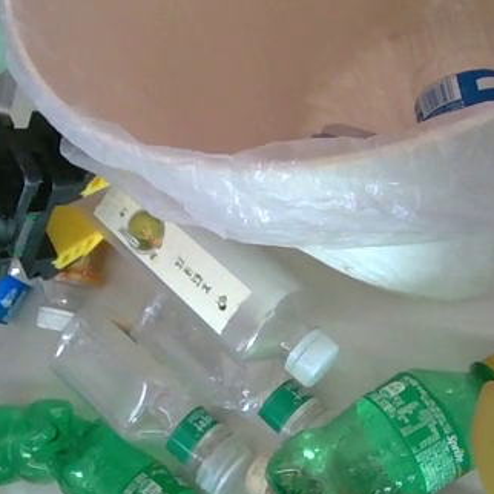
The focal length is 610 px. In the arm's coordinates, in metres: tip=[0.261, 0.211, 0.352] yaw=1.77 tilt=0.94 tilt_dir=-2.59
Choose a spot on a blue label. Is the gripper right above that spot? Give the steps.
Blue label: at (459, 88)
Spot straight below the gripper: (434, 435)
Gap right in the picture ~ 0.039 m
Gap up in the picture ~ 0.205 m
Picture right, in the arm's axes = (cos(yaw), sin(yaw)) = (cos(1.77), sin(1.77)) = (-0.198, 0.980)
Picture up, in the arm's axes = (-sin(yaw), cos(yaw)) = (-0.980, -0.198)
Move = gap right * picture right + gap up * picture up = 0.039 * (-0.198, 0.980) + 0.205 * (-0.980, -0.198) = (-0.209, -0.002) m
Target = tip + move = (0.261, 0.211) + (-0.209, -0.002) = (0.052, 0.209) m
Distance to move = sqrt((-0.209)**2 + (-0.002)**2) = 0.209 m
Lined up (within 0.02 m)? 0.209 >= 0.02, so no
